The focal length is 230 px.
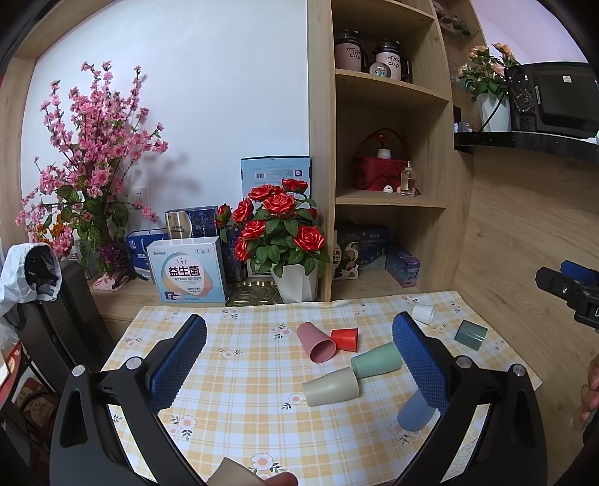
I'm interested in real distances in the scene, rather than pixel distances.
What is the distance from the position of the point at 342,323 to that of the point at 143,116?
1.213 meters

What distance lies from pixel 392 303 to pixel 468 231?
409 millimetres

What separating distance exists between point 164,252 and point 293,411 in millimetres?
653

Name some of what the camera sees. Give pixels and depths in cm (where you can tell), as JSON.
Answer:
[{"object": "dark chair", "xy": [67, 318]}, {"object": "grey-green cup", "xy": [470, 334], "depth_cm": 48.5}]

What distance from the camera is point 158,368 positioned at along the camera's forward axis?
0.212 ft

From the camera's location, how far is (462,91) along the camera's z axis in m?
0.592

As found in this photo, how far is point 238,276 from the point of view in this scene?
94.2cm

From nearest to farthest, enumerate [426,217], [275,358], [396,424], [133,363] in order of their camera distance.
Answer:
1. [133,363]
2. [396,424]
3. [275,358]
4. [426,217]

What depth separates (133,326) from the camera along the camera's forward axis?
0.591 m

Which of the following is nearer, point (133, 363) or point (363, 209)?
point (133, 363)

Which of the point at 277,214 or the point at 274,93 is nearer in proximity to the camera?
the point at 277,214

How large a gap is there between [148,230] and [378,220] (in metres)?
1.113

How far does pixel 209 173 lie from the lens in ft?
3.015

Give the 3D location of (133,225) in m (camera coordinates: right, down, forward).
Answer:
(-0.830, -0.113, 0.950)

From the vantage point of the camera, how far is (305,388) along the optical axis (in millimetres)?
395

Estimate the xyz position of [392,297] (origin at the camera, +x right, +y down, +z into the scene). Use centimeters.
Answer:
(34.5, 17.9, 78.5)

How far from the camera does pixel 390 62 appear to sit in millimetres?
622

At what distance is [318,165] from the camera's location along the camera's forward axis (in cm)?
72.3
